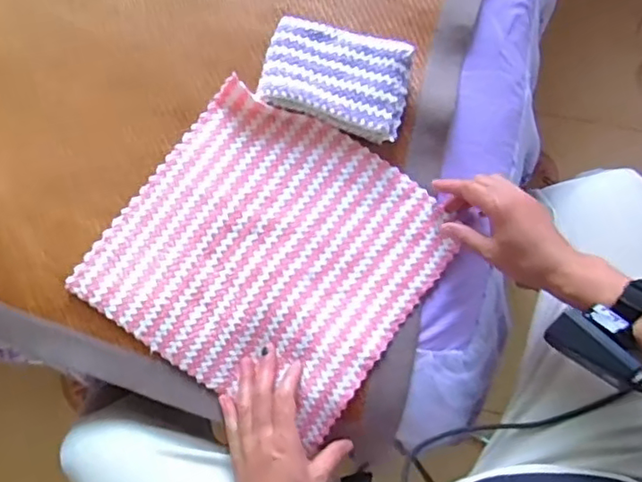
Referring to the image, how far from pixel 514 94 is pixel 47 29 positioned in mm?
527

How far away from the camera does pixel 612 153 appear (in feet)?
3.968

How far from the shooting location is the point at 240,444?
550 millimetres

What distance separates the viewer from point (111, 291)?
580 mm

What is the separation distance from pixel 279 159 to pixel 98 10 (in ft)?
0.903

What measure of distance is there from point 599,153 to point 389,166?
830mm

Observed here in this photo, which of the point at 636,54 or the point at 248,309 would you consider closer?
the point at 248,309

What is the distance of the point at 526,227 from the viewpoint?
0.514 metres

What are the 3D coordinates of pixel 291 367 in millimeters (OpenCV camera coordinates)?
(-29, 125, 571)

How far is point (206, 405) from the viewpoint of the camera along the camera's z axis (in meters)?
0.584

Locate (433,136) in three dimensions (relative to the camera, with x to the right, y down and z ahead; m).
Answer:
(0.117, -0.108, 0.599)

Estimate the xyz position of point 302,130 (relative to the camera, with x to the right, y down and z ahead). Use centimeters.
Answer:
(-2.0, -11.5, 60.4)

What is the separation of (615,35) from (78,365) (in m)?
1.104

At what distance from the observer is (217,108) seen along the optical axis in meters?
0.610

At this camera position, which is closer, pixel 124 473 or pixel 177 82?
pixel 124 473

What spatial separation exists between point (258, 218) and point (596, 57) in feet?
3.005

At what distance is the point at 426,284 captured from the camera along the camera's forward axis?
22.88 inches

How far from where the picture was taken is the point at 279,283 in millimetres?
580

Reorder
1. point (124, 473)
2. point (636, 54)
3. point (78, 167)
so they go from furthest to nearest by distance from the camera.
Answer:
1. point (636, 54)
2. point (78, 167)
3. point (124, 473)

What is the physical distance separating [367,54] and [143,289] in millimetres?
330

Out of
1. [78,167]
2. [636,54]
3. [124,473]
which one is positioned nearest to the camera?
[124,473]

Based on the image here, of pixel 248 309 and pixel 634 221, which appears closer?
pixel 248 309

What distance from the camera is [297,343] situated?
1.876ft
